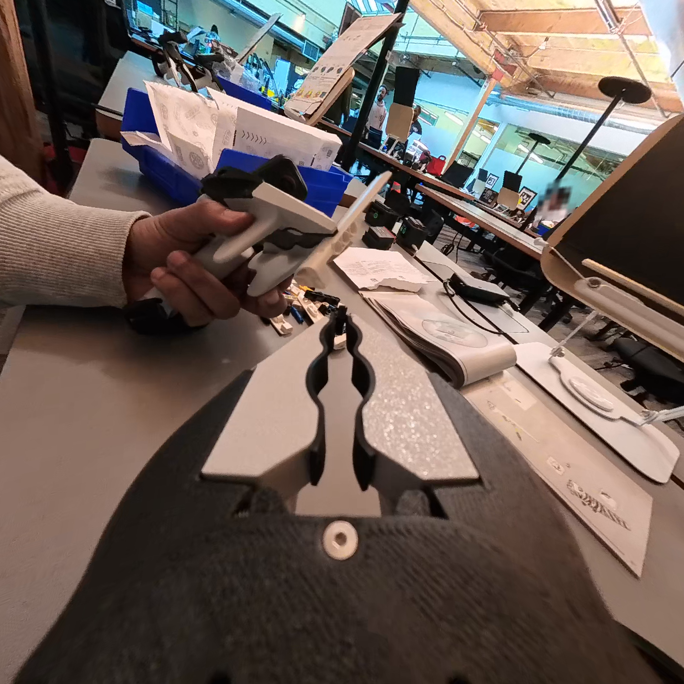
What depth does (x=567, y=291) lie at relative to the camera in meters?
0.35

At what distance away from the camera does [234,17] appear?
15.886 feet

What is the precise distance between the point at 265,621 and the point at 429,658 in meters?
0.02

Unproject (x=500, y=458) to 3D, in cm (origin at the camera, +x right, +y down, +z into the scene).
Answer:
(3.8, 2.8, 6.8)

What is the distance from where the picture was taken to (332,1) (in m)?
4.83

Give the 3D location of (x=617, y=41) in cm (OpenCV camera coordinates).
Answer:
(392.9, -428.4, 408.6)

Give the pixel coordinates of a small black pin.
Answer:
(340,317)

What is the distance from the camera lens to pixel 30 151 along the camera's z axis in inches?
49.71

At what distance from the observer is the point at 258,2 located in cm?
478.7

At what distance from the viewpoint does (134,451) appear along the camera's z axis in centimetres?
15.8

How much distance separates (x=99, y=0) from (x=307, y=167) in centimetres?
129.0

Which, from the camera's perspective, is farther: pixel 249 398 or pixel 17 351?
pixel 17 351

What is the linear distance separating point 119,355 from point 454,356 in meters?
0.30

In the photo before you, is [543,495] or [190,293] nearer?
[543,495]

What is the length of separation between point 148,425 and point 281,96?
6453 millimetres

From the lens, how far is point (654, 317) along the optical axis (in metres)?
0.29

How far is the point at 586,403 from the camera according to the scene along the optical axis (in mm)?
393

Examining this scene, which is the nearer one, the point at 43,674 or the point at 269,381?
the point at 43,674
